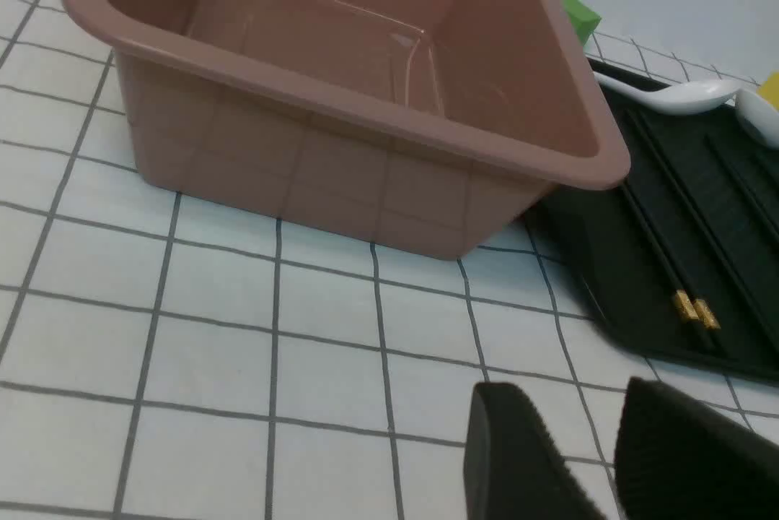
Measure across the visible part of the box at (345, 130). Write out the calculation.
Real size ≈ 20.7 cm
Opposite edges: (130, 130), (619, 130)
Size in pixels = 619 − 130 = 489 px
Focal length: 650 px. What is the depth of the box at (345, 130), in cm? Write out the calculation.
Depth = focal length × real size / size in pixels = 650 × 20.7 / 489 = 27.5 cm
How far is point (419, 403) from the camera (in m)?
0.263
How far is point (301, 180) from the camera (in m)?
0.281
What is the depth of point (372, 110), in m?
0.231
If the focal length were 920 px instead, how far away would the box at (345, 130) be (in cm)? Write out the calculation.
Depth = focal length × real size / size in pixels = 920 × 20.7 / 489 = 38.9 cm
